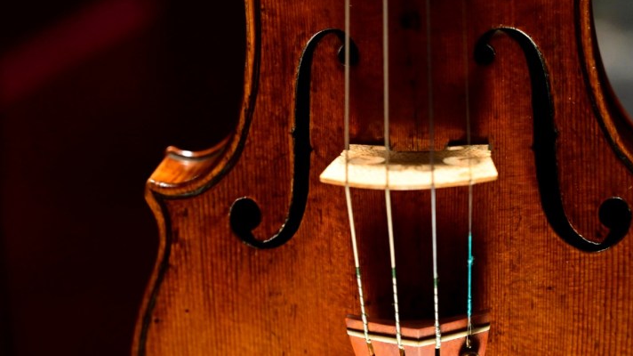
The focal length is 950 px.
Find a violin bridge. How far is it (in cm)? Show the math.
Location: (410, 167)
Edges: (323, 171), (495, 167)
Size in the image = sqrt((495 - 323)**2 + (171 - 167)**2) = 172 px
True size ~ 4.3 cm
Distance from the camera = focal length * true size / size in the image = 950 * 4.3 / 172 = 23.8 cm
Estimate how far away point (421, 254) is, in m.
0.25
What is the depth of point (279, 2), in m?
0.26
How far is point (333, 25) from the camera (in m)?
0.26
